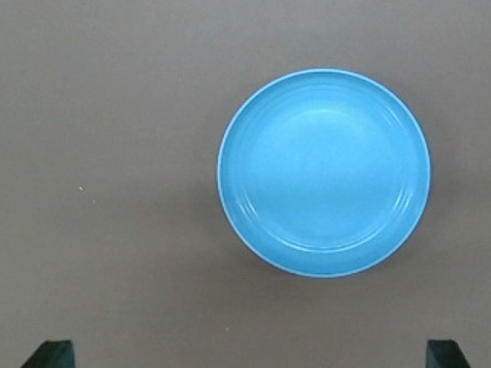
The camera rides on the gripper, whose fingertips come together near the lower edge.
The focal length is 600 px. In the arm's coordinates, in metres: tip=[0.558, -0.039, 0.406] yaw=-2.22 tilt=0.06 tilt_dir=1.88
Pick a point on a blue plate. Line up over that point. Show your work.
Blue plate: pixel (324, 177)
Going straight down, the gripper lands at: (295, 134)
Gap right in the picture: about 0.026 m
Gap up in the picture: about -0.041 m
Picture right, in the arm's axes = (cos(yaw), sin(yaw)) = (cos(-2.22), sin(-2.22)) = (-0.605, -0.797)
Picture up, in the arm's axes = (-sin(yaw), cos(yaw)) = (0.797, -0.605)
Move = gap right * picture right + gap up * picture up = 0.026 * (-0.605, -0.797) + (-0.041) * (0.797, -0.605) = (-0.048, 0.004) m
Target = tip + move = (0.558, -0.039) + (-0.048, 0.004) = (0.510, -0.035) m
Distance to move = sqrt((-0.048)^2 + 0.004^2) = 0.048 m
Lined up before moving (within 0.02 m)? 0.048 >= 0.02, so no
